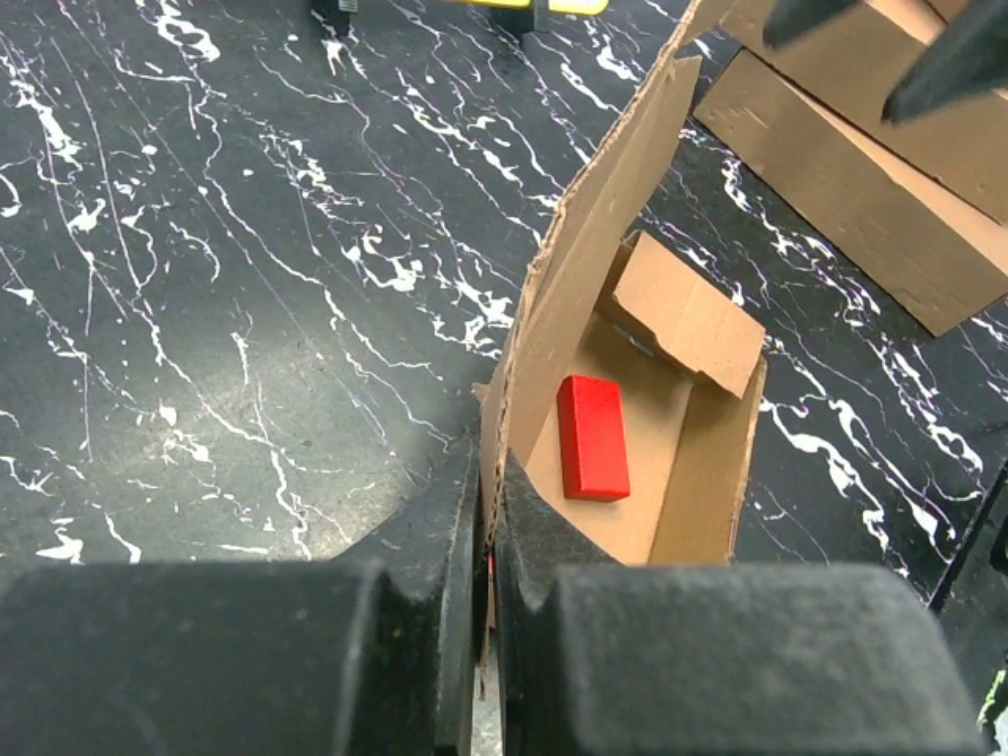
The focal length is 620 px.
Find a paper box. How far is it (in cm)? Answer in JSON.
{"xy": [698, 452], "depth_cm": 30.9}
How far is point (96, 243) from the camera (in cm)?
28.4
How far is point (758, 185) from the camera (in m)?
0.48
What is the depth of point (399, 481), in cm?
27.7
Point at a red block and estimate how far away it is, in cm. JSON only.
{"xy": [589, 410], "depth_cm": 29.3}
